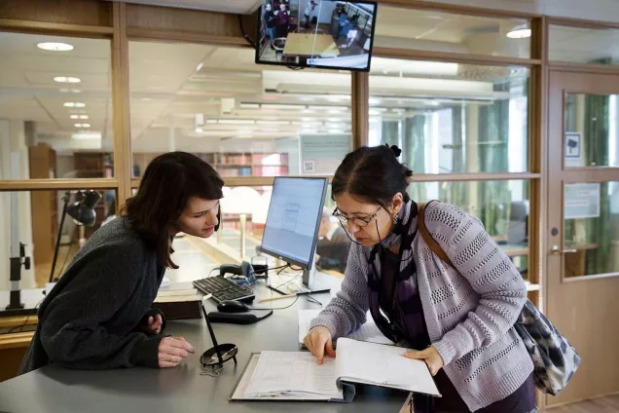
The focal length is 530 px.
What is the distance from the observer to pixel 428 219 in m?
1.44

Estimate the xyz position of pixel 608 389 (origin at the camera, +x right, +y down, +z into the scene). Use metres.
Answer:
(1.98, 1.21, 3.49)

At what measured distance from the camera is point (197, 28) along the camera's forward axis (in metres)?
2.66

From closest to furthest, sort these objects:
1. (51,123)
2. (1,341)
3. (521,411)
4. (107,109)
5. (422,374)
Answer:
1. (422,374)
2. (521,411)
3. (1,341)
4. (107,109)
5. (51,123)

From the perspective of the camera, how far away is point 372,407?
114 cm

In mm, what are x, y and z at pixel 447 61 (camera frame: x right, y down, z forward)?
(814, -854, 3123)

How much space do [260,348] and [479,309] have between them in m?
0.62

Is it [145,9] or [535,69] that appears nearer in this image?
[145,9]

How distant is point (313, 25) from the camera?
8.66ft

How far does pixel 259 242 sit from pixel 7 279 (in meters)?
1.76

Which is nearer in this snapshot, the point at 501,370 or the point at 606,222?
the point at 501,370

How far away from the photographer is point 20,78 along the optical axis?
3.82 metres

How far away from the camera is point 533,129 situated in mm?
3342

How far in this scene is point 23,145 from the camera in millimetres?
5887

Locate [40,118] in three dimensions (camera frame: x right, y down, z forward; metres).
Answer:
(-3.17, -1.04, 6.23)

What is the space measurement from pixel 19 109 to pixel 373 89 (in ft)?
12.7

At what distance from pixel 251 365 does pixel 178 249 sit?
3.61 meters

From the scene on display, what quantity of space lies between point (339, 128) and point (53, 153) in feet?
20.6

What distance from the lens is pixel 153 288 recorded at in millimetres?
1460

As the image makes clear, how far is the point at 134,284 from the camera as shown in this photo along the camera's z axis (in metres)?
1.35

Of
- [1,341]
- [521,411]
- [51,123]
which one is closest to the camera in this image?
[521,411]

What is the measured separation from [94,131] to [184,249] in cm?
415
